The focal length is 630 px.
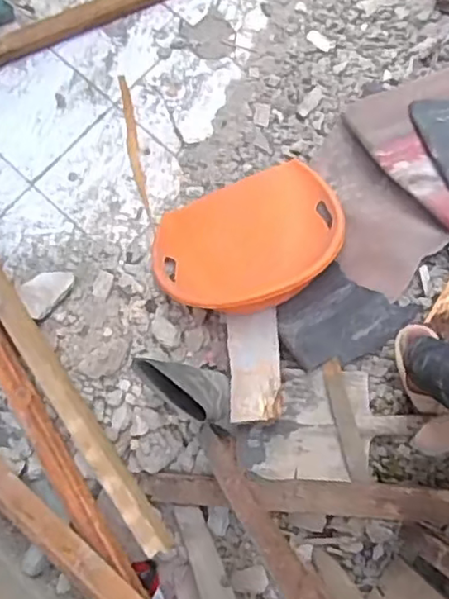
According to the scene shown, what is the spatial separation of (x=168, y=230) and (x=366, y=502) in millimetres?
799

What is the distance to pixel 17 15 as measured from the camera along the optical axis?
71.62 inches

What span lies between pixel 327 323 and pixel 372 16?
2.901 ft

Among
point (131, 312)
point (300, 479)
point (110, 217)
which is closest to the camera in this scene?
point (300, 479)

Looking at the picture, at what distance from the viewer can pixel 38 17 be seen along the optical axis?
185.9 centimetres

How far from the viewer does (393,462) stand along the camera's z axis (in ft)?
4.328

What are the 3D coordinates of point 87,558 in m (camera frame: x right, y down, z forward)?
(-0.285, 0.540, 1.350)

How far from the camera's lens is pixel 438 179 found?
134.9cm

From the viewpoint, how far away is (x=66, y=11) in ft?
6.144

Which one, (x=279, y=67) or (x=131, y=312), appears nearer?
(x=131, y=312)

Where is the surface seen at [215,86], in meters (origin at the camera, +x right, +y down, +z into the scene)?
(-0.023, -0.596, 1.753)

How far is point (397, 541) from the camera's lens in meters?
1.315

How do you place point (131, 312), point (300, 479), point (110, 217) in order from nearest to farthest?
1. point (300, 479)
2. point (131, 312)
3. point (110, 217)

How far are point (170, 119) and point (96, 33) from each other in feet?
1.168

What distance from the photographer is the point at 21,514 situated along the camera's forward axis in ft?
4.566

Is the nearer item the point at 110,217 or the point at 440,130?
the point at 440,130

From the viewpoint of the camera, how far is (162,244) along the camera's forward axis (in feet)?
5.235

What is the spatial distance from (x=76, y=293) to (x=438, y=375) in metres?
0.959

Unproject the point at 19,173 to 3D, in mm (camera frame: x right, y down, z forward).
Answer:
(-560, -349, 1754)

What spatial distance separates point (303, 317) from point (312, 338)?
5.3cm

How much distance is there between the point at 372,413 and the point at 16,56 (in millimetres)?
1396

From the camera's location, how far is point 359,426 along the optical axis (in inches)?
52.86

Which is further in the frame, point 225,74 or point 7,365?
point 225,74
